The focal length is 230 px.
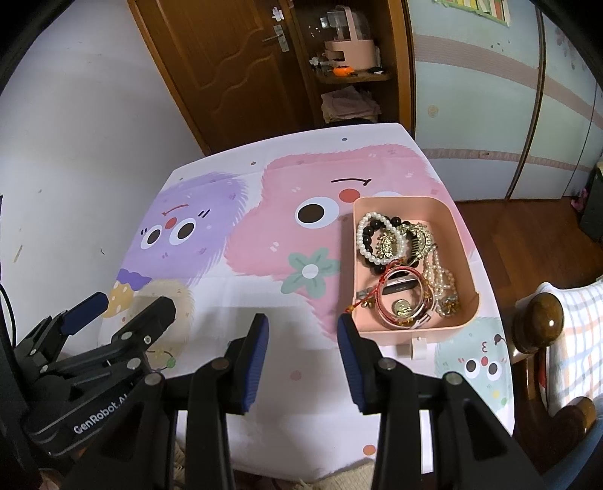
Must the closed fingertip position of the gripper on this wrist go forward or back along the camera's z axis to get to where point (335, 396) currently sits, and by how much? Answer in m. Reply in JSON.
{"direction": "forward", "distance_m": 0.072}

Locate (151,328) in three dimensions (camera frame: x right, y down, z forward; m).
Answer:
(-0.086, 0.039, 0.107)

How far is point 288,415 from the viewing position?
19.9cm

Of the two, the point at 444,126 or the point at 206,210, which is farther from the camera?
the point at 444,126

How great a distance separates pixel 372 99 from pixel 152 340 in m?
1.334

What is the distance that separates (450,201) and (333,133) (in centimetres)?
32.1

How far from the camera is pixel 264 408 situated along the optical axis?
20.7 cm

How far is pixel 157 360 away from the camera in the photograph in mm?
263

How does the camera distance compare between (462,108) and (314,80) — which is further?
(314,80)

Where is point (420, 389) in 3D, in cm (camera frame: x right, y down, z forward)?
(4.3, 4.7, 6.7)

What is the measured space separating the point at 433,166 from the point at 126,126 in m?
1.550

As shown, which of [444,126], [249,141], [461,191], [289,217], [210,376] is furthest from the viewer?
[249,141]

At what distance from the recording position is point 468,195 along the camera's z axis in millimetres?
1038

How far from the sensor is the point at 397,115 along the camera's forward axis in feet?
2.393

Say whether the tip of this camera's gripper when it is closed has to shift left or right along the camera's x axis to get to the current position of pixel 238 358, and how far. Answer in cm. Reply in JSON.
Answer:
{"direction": "left", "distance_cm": 2.7}

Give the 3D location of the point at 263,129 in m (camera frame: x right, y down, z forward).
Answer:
(-0.267, -0.897, 1.387)

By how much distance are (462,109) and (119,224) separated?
1.586 meters

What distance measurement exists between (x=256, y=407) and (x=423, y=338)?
0.609 feet

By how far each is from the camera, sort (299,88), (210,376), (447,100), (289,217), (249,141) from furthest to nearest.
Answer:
(249,141)
(299,88)
(447,100)
(289,217)
(210,376)

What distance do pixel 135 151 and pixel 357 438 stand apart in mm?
1364

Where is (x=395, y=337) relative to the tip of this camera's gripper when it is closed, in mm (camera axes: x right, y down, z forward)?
(85, 36, 65)

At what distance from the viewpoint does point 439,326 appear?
21.2cm

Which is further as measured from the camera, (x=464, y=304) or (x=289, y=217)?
(x=289, y=217)

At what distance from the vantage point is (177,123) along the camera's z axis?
1174 millimetres

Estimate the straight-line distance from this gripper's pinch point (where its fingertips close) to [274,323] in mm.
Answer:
144

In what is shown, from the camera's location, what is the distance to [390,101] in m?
0.759

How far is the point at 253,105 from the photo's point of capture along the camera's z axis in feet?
4.043
